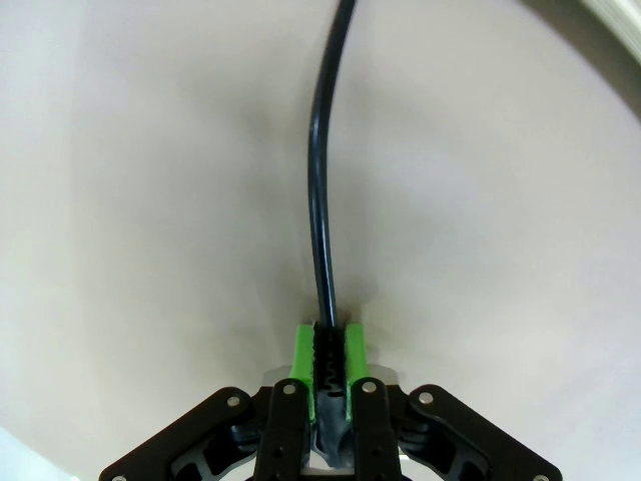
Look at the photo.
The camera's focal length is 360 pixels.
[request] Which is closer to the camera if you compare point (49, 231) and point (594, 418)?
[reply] point (49, 231)
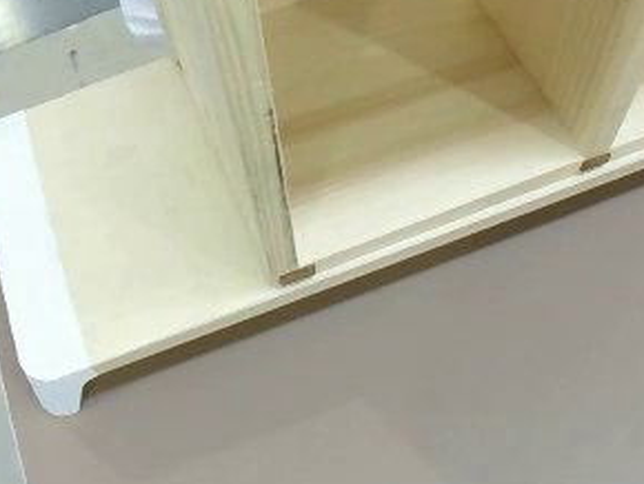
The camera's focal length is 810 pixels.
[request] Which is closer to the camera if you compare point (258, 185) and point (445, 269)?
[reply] point (258, 185)
